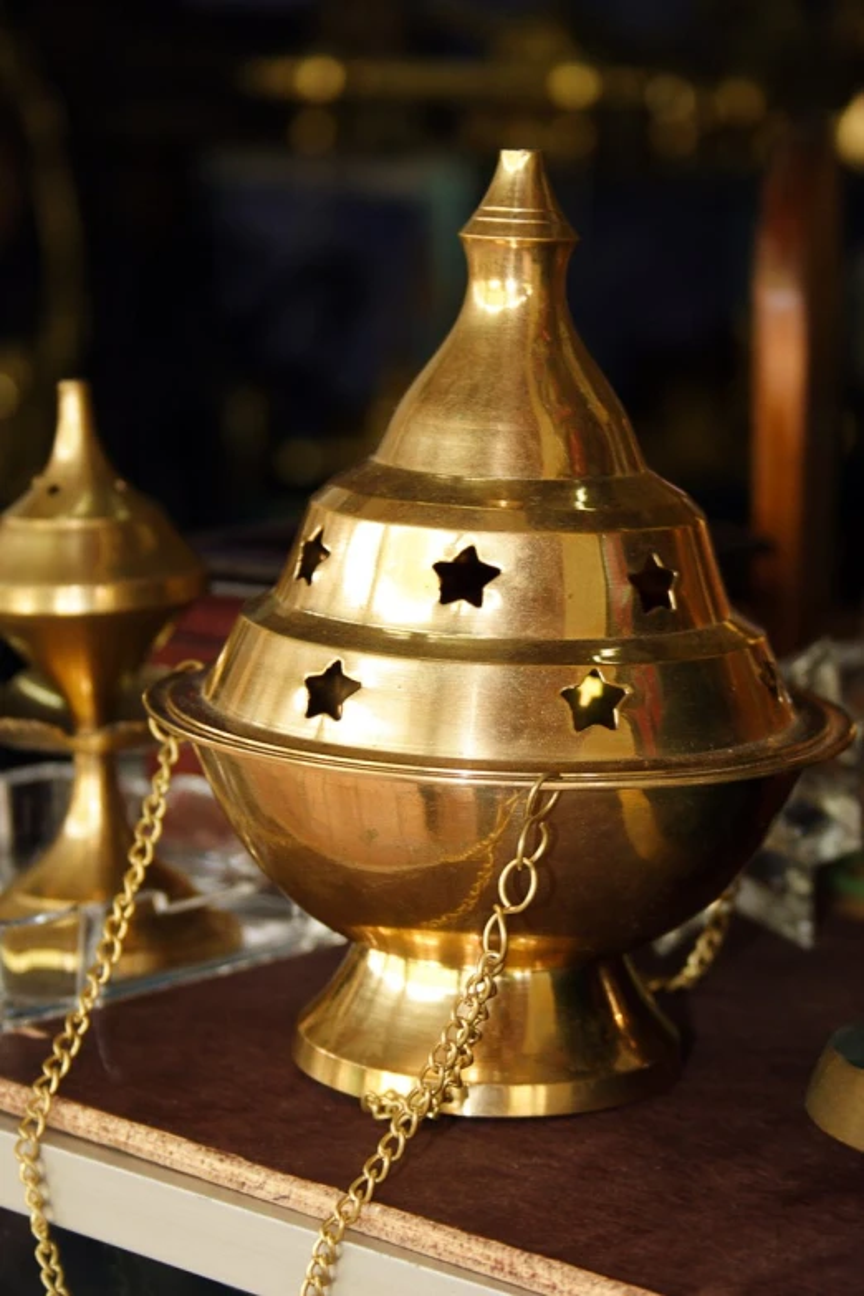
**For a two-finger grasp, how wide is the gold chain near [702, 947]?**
0.5 centimeters.

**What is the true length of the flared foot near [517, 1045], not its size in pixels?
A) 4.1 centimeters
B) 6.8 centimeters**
B)

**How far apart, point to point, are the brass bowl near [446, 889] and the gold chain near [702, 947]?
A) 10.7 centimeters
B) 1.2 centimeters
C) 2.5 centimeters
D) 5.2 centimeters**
A)

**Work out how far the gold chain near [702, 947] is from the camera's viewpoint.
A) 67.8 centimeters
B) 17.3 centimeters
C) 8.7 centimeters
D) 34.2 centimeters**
A)

